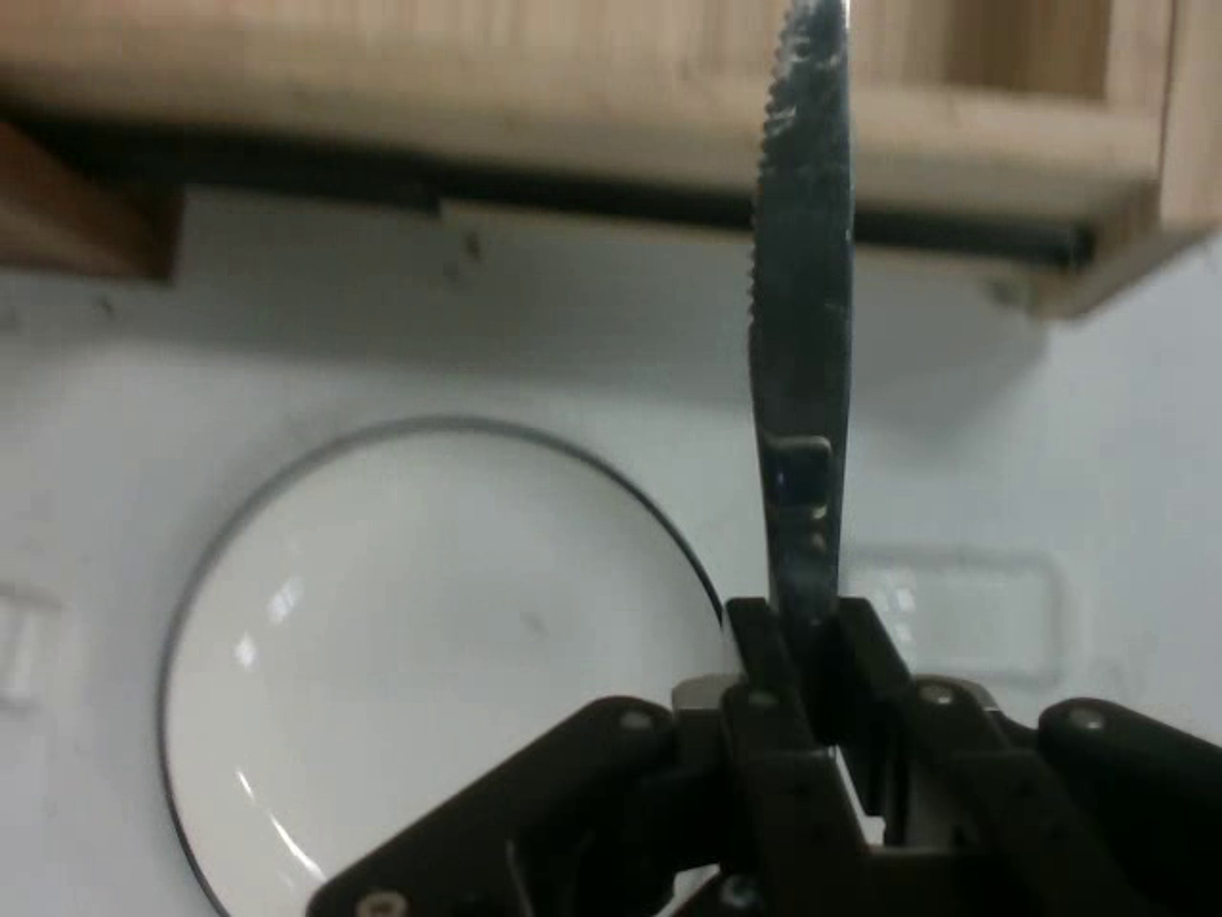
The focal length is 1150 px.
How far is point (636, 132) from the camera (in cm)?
28.6
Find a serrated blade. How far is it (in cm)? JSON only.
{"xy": [804, 191], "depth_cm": 16.3}
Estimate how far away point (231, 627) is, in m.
0.37
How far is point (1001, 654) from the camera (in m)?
0.36
